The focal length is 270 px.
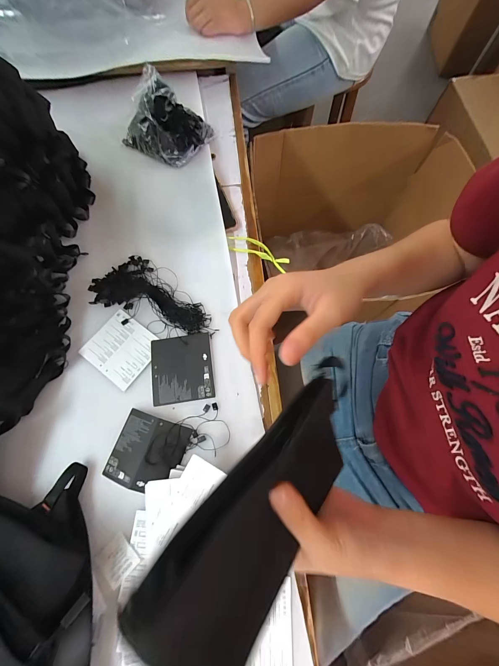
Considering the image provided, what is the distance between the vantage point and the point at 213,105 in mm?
614

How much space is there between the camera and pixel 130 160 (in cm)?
54.4

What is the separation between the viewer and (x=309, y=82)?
77.4 centimetres

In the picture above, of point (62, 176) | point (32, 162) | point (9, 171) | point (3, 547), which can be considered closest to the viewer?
point (3, 547)

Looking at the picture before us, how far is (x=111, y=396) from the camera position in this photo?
1.304 feet

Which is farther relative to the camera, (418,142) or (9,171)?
(418,142)

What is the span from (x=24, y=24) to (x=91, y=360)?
59.5 centimetres

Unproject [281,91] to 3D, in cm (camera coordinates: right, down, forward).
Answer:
(9.0, -68.0, 76.4)

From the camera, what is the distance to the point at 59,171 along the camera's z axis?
435 mm

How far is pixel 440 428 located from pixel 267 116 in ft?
3.129

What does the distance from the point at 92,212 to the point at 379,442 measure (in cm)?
60.3

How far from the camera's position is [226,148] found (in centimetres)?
55.9

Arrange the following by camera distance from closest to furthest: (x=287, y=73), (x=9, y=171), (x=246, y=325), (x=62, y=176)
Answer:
(x=246, y=325) < (x=9, y=171) < (x=62, y=176) < (x=287, y=73)

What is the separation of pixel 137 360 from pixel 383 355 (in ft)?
1.180

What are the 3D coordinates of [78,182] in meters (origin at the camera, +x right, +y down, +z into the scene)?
(-0.304, -0.266, 0.481)

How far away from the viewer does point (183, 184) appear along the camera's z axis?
49.1 cm

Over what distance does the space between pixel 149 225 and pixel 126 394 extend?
296 millimetres

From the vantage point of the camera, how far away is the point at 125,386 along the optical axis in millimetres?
399

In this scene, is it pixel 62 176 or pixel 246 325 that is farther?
pixel 62 176

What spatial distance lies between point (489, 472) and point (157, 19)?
0.881 metres

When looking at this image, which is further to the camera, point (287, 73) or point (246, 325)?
point (287, 73)

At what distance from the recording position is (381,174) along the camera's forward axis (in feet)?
3.340

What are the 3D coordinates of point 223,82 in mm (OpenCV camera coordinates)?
(-59, -566, 613)
